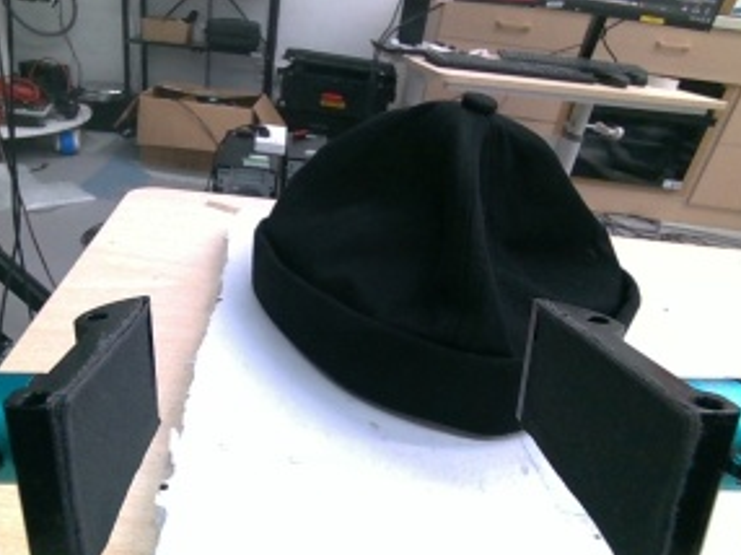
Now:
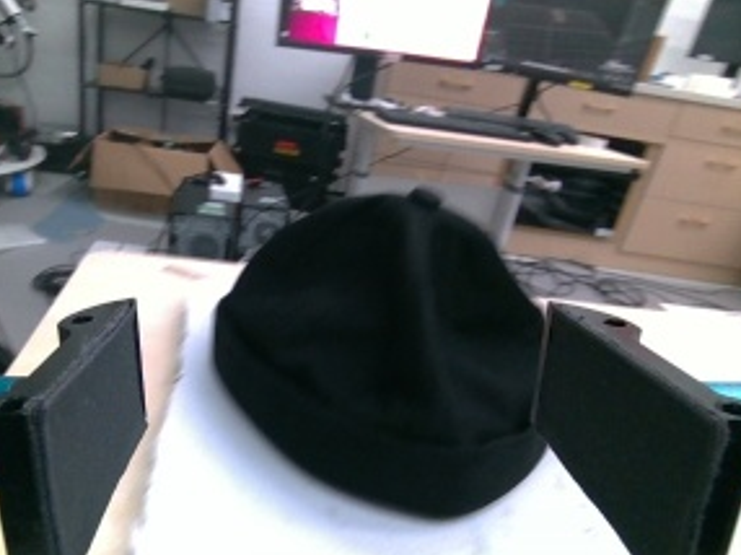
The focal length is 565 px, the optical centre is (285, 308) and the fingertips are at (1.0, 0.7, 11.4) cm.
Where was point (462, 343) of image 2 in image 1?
[514, 260]
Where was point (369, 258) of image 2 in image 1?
[416, 168]
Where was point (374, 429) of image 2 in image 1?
[419, 340]
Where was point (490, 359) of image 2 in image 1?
[544, 277]
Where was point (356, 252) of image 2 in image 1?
[403, 164]
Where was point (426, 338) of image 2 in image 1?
[476, 247]
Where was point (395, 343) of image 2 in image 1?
[443, 255]
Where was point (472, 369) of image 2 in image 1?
[525, 286]
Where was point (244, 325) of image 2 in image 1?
[285, 245]
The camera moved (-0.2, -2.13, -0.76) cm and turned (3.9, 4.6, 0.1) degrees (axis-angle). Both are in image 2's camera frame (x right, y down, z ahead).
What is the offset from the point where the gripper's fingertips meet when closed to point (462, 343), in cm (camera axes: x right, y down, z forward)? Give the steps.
Same point in image 1: (514, 260)
Lens distortion: small
Without the rotation = (514, 260) rotated by (-3.9, -4.6, -0.1) degrees = (462, 299)
Shift in y = 299 - 343 = -44 px
Pixels from centre = 299 - 308 = -9 px
Depth = (focal length * move down - pixels from centre * move ahead) / shift = (565 * (-2.13) - (-9) * (-0.76)) / (-44) = (-1203.45 - 6.84) / (-44) = -1210.29 / (-44) = 27.5 cm
Right of the camera = (x - centre x) * depth / focal length = (462 - 285) * 27.5 / 565 = 8.6 cm
Down from the camera = (y - centre y) * depth / focal length = (343 - 308) * 27.5 / 565 = 1.7 cm
Offset = (right, down, depth) - fingertips = (8.6, 1.7, 27.5) - (1.0, 0.7, 11.4) = (7.6, 1.0, 16.1) cm
Between the fingers? no
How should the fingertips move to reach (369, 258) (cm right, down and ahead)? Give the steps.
Same point in image 1: (416, 168)
Lens distortion: small
Without the rotation = (416, 168) rotated by (-3.9, -4.6, -0.1) degrees = (367, 210)
Shift in y = 210 - 258 = -48 px
Pixels from centre = 210 - 308 = -98 px
Depth = (focal length * move down - pixels from centre * move ahead) / shift = (565 * (-2.13) - (-98) * (-0.76)) / (-48) = (-1203.45 - 74.48) / (-48) = -1277.93 / (-48) = 26.6 cm
Right of the camera = (x - centre x) * depth / focal length = (369 - 285) * 26.6 / 565 = 4.0 cm
Down from the camera = (y - centre y) * depth / focal length = (258 - 308) * 26.6 / 565 = -2.4 cm
Offset = (right, down, depth) - fingertips = (4.0, -2.4, 26.6) - (1.0, 0.7, 11.4) = (3.0, -3.1, 15.2) cm
Between the fingers? no
